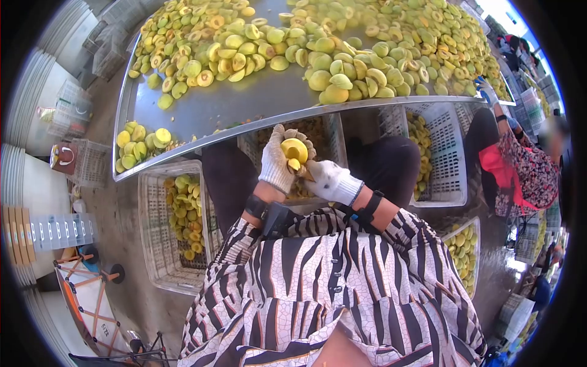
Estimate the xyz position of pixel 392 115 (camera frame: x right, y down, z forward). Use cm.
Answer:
(48.1, -31.8, 72.1)

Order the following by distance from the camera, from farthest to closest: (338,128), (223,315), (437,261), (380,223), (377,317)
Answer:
(338,128), (380,223), (437,261), (223,315), (377,317)

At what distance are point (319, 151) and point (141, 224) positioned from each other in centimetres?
84.7

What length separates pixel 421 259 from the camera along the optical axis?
253 mm

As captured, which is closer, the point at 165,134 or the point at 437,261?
the point at 437,261

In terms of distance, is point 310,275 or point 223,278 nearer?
point 310,275

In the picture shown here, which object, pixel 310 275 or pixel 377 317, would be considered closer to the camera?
pixel 377 317

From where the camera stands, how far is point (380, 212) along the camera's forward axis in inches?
13.02

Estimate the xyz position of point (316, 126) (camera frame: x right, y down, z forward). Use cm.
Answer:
(13.3, -26.6, 81.3)

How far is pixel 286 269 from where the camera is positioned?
265 millimetres

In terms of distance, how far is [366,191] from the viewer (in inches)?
14.01

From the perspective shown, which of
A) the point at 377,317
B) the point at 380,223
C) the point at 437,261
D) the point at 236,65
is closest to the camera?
the point at 377,317

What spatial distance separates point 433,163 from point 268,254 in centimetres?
100.9

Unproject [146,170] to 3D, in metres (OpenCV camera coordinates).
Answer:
(-0.612, -0.062, 0.648)

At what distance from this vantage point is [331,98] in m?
0.451

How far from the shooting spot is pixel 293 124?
82.0 cm

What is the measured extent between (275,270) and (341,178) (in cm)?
21.8

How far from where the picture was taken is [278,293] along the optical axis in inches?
8.63

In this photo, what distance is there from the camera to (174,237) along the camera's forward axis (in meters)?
0.836

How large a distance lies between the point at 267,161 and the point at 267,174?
1.08 inches

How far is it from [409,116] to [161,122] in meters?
1.162

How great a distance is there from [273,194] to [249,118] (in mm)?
250

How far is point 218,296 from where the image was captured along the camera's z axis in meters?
0.242
